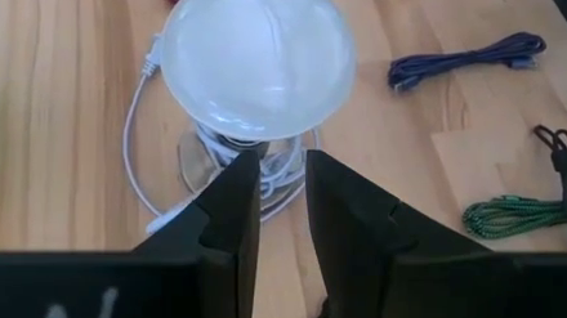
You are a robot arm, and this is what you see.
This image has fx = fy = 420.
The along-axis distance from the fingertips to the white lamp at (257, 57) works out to 0.09 metres.
